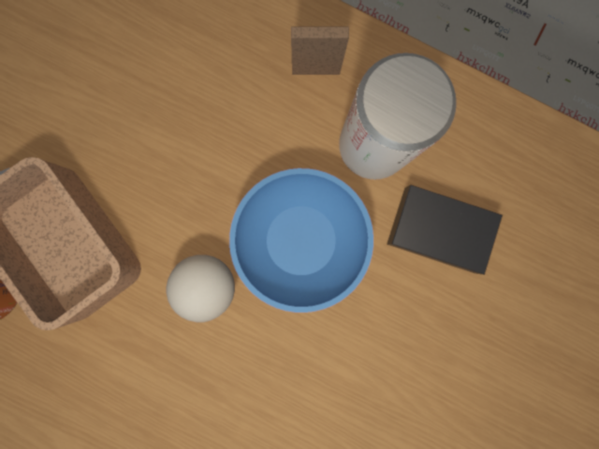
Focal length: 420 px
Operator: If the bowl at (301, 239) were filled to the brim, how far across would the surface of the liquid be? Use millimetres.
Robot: 110 mm
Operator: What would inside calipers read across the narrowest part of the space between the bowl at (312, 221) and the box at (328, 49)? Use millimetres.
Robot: 97 mm
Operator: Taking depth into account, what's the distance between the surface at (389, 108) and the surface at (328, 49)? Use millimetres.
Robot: 107 mm
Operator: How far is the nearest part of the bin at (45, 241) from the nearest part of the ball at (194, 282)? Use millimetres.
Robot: 35 mm
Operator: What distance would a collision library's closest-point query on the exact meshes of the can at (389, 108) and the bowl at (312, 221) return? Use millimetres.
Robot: 20 mm
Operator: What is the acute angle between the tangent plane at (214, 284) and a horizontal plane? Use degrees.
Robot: 37 degrees
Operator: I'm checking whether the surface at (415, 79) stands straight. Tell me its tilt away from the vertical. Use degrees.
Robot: 90 degrees
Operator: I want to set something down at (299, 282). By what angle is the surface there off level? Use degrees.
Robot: 45 degrees
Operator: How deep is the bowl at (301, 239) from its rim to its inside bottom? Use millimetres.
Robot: 37 mm
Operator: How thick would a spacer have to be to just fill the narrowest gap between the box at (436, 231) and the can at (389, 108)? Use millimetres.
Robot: 16 mm
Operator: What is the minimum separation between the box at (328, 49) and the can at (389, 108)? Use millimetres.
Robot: 41 mm
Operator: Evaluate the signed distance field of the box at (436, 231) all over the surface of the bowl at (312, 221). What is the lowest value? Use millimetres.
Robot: 23 mm
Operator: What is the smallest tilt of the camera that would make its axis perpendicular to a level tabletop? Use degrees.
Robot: 3 degrees
